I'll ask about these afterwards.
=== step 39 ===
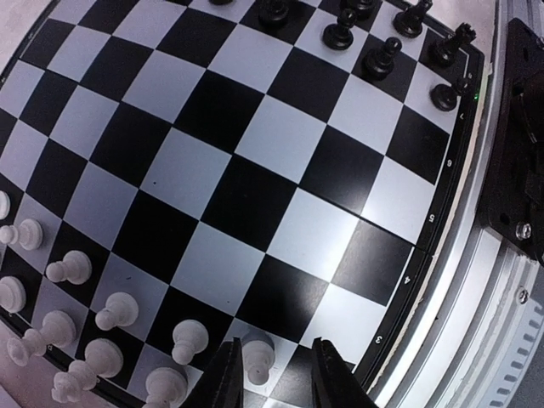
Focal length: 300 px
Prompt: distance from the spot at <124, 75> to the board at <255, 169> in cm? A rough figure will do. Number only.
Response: 8

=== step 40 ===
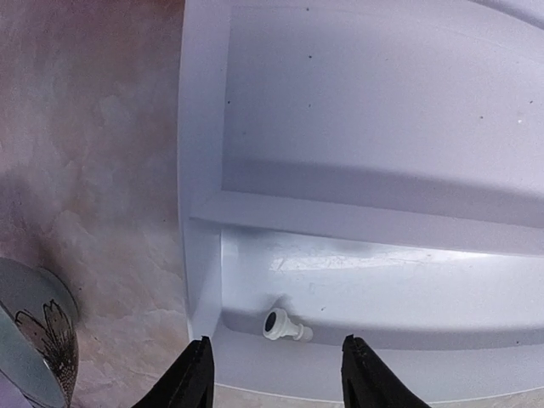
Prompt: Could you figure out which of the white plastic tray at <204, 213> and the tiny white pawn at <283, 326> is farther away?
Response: tiny white pawn

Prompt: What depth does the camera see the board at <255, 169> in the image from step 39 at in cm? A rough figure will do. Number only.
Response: 13

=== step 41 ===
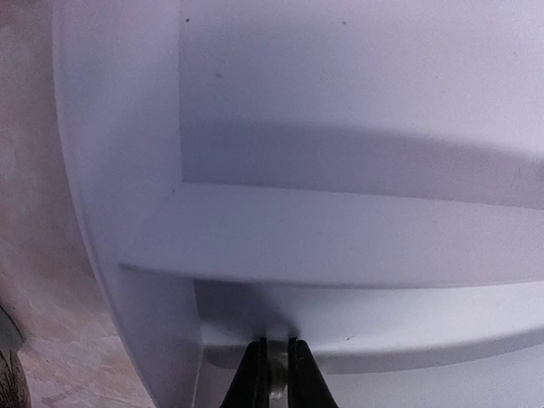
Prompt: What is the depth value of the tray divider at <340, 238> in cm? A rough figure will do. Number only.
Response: 5

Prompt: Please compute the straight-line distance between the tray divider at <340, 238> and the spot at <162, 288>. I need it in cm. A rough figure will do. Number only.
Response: 4

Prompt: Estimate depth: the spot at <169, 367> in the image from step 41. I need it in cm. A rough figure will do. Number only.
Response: 7

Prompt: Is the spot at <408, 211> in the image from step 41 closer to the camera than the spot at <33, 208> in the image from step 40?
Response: Yes

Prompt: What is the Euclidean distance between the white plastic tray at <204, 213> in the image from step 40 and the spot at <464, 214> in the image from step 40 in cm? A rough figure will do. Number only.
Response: 11

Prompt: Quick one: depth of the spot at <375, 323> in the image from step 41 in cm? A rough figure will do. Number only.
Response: 9

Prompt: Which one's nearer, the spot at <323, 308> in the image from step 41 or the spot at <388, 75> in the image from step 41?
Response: spot at <388, 75> in the image from step 41

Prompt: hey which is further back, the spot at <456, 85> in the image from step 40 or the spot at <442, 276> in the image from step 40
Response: spot at <442, 276> in the image from step 40

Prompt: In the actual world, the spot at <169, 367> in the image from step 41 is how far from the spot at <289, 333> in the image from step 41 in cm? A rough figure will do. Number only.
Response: 4

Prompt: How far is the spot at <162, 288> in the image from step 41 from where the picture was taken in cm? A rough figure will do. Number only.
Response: 6

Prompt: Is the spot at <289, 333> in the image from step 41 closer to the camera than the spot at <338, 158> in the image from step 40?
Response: Yes

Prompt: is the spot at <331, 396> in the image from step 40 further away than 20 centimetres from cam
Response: No

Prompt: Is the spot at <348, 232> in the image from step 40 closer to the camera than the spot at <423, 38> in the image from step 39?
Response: Yes

